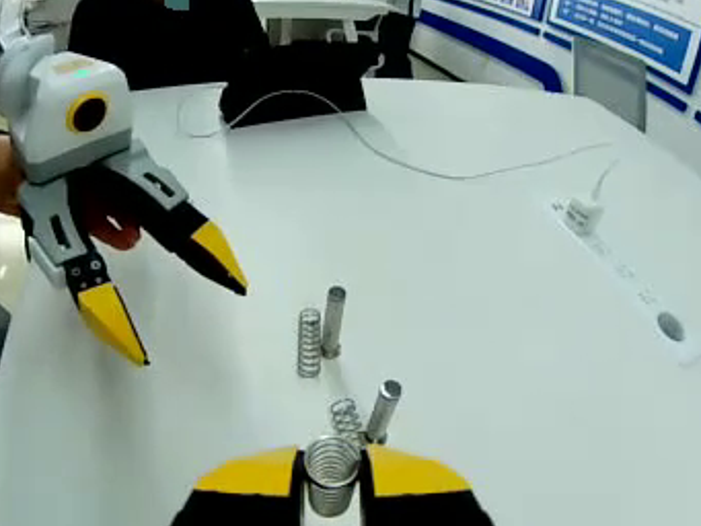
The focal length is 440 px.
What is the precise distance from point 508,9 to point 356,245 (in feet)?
10.355

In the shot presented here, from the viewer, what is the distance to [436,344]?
12.54 inches

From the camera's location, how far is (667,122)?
1.714 metres

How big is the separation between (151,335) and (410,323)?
196 millimetres

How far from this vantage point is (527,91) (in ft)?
3.041

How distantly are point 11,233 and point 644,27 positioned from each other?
3342 mm

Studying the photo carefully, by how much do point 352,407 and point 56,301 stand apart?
25.2 cm

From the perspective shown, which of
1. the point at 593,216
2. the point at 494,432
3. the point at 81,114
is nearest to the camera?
the point at 81,114

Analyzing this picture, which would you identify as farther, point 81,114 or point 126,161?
point 126,161

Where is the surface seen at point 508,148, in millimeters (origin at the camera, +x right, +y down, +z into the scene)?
(245, -173, 622)

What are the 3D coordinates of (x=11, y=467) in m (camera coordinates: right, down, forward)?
(-0.211, 0.133, 0.188)

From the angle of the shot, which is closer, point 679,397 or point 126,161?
point 126,161

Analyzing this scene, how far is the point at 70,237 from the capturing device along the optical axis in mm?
205

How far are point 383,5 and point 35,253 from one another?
2.329 metres

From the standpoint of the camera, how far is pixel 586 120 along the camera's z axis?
842mm

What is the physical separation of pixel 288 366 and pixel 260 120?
0.421 metres

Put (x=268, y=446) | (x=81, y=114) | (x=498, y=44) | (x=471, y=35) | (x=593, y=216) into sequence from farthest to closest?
(x=471, y=35)
(x=498, y=44)
(x=593, y=216)
(x=268, y=446)
(x=81, y=114)

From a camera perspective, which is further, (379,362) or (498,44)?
(498,44)

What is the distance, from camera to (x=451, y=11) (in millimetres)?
3356

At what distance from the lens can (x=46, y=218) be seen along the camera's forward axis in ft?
0.661

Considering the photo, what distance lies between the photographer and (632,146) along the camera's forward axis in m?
0.766

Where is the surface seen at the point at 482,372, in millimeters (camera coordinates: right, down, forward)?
(97, 81, 302)

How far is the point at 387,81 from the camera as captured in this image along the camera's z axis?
0.816 metres
